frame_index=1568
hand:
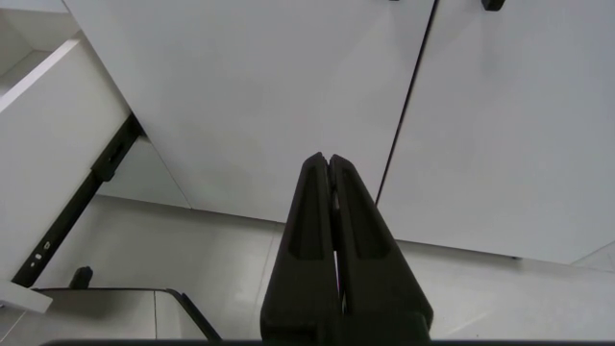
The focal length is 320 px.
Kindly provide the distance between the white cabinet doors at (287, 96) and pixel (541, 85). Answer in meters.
0.283 meters
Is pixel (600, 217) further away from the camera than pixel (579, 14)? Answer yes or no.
yes
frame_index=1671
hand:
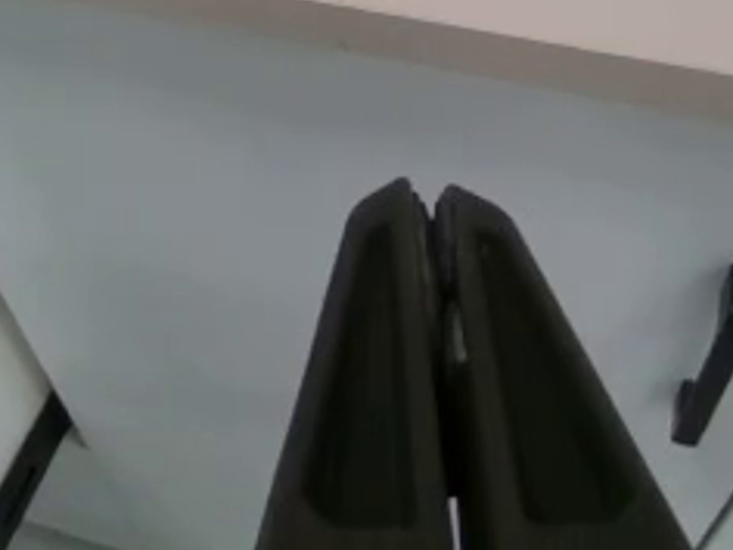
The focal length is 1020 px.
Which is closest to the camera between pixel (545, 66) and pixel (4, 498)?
pixel (545, 66)
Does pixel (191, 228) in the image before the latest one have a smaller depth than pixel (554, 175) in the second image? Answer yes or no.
no
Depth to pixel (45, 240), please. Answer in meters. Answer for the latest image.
0.496 meters
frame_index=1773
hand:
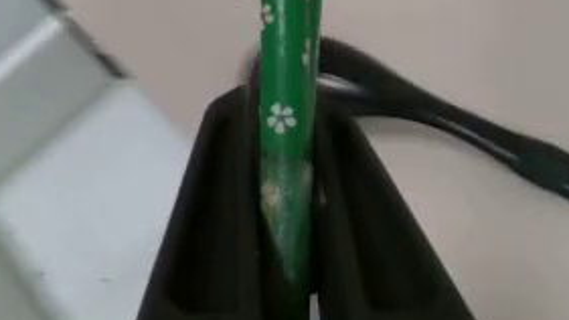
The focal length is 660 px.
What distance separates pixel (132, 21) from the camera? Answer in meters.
0.318 meters
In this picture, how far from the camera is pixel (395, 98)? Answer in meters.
0.258 meters
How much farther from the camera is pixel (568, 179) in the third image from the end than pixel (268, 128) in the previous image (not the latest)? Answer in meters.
0.065 meters
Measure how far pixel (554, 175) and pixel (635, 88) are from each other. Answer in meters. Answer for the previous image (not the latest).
0.063 meters
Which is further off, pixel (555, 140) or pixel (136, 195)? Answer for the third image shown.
pixel (136, 195)
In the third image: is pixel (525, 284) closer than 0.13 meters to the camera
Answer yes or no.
no
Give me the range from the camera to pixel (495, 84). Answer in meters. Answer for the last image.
0.281 meters
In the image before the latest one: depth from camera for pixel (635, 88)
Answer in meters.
0.291 meters
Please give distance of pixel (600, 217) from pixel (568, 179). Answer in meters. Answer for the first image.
0.123 meters
